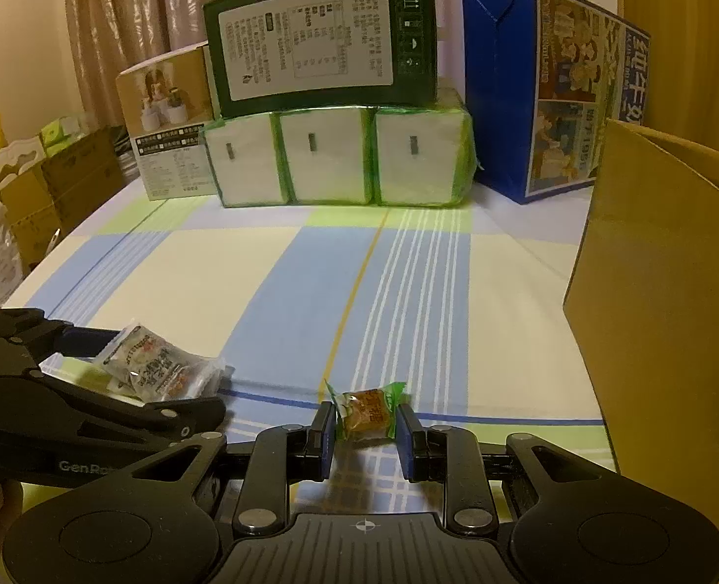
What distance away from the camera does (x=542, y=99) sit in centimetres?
27.5

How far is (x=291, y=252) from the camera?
0.972ft

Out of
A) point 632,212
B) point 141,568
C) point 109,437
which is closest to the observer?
point 141,568

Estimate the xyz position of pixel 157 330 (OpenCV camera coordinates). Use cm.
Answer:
(-14.6, 2.5, 23.8)

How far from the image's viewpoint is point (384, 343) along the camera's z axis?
0.700 feet

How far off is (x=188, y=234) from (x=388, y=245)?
20.0 cm

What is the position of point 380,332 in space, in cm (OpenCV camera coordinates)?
(1.2, 2.4, 22.0)

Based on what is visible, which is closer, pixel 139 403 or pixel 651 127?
pixel 139 403

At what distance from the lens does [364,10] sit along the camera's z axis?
0.235 metres

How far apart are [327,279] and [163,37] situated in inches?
59.26

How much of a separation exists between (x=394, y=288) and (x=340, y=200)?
0.458 ft

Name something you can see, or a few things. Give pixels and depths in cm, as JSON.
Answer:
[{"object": "tan box", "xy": [169, 126], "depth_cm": 35.7}, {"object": "blue box", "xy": [538, 107], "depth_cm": 27.9}, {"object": "dark green box", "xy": [317, 47], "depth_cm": 26.3}, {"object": "brown cardboard box", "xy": [661, 289], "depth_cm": 11.1}, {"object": "small green-wrapped candy", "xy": [366, 410], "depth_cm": 14.7}]

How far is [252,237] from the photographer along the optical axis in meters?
0.321

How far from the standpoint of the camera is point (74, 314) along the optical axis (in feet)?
0.864

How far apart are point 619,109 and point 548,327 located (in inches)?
13.52

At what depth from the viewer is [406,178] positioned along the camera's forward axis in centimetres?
32.4

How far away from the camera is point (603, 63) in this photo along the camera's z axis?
0.280 m

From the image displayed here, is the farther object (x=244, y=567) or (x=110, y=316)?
(x=110, y=316)
